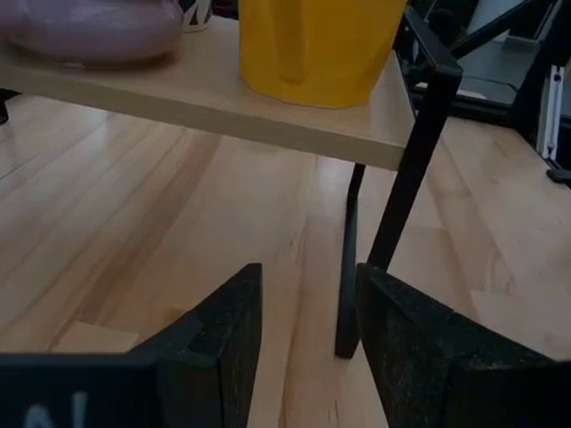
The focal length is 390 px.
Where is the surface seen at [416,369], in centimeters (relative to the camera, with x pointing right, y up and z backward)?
(2.4, -2.9, -7.1)

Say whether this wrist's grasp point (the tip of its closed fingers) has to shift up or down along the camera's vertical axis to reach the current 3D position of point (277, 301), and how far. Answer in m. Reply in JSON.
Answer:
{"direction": "down", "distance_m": 0.042}

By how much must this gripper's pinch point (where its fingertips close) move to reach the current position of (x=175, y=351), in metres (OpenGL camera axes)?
(-0.026, -0.001, 0.050)

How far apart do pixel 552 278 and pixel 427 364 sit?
1.156ft

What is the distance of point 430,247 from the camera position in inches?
13.84

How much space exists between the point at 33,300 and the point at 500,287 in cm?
34.9

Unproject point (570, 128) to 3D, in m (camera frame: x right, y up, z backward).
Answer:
(0.473, 0.141, -0.641)

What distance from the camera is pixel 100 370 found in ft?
0.11

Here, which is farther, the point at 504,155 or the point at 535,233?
the point at 504,155

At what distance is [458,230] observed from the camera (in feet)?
1.26

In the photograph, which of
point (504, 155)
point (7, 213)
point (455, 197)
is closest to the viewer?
point (7, 213)

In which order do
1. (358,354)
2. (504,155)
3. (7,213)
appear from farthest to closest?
(504,155) > (7,213) > (358,354)

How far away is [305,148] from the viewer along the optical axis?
0.17 meters

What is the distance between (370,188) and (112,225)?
263 mm

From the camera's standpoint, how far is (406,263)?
1.079 ft

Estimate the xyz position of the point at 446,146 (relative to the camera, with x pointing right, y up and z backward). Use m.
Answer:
(0.231, 0.096, -0.554)

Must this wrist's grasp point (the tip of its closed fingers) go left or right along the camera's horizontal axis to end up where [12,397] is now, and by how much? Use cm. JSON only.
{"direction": "left", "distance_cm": 3.3}

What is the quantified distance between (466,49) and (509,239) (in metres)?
0.37

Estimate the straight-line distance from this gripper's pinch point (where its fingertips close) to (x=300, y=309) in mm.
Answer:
166

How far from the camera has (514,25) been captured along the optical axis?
1.931 feet

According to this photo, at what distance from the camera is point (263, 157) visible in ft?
1.45

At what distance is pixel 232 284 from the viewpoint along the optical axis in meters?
0.09

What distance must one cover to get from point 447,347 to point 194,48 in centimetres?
22.4

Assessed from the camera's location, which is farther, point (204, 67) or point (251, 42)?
point (204, 67)

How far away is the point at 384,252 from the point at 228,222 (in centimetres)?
17.8

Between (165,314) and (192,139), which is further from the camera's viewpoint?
(192,139)

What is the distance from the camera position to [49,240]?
0.28 metres
